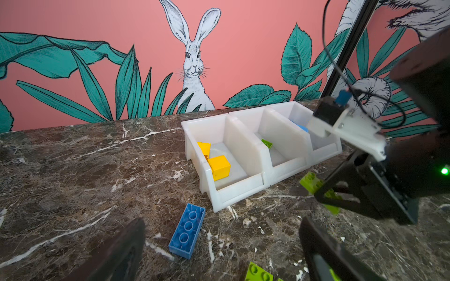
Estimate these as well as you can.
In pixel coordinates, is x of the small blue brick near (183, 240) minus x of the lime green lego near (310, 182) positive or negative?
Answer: Negative
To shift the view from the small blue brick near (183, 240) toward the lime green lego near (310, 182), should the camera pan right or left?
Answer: Right
